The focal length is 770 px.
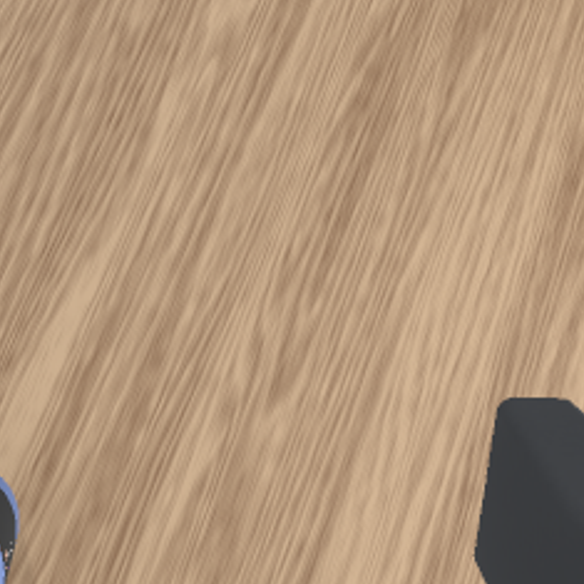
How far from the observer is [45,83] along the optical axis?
0.954 ft

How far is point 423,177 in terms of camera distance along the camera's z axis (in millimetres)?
335

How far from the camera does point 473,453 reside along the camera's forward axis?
0.33 meters

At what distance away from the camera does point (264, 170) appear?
1.034ft

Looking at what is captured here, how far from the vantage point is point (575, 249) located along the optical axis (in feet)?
1.16

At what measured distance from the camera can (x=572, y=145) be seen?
1.167 ft

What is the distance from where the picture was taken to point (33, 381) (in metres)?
0.29
